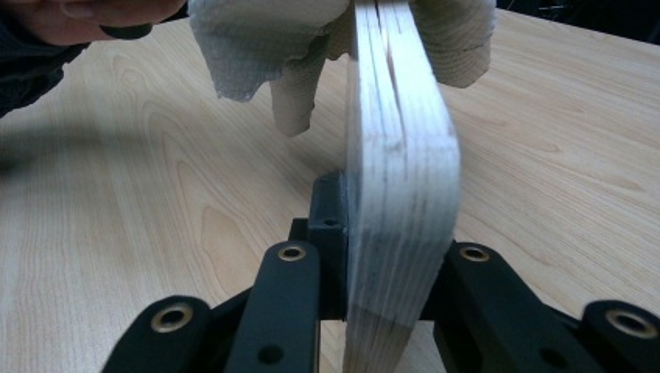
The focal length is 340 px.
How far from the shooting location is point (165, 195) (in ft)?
0.728

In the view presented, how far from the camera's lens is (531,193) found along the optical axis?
0.206 m

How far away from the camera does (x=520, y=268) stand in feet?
0.555

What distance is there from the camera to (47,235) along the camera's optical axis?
20.0 cm

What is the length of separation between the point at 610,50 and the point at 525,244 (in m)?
0.313

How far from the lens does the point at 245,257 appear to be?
0.182 m

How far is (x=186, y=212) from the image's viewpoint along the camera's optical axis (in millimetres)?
209

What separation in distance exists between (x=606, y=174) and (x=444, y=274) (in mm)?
209

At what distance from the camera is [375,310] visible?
2.53 inches

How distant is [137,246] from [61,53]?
12.0 cm

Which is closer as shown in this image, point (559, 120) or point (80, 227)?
point (80, 227)

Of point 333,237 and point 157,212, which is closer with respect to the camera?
point 333,237

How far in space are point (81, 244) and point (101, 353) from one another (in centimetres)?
7.4

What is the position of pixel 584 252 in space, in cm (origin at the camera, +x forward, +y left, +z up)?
(17.4, -13.2, -3.4)

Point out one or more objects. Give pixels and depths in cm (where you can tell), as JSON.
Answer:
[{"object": "pale layered wooden board", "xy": [400, 156], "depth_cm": 4.9}, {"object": "cloth", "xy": [257, 39]}]

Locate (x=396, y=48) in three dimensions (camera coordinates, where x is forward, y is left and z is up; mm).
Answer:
(67, -13, 27)

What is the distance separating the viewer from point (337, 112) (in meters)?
0.288

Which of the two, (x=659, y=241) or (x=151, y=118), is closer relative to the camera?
(x=659, y=241)
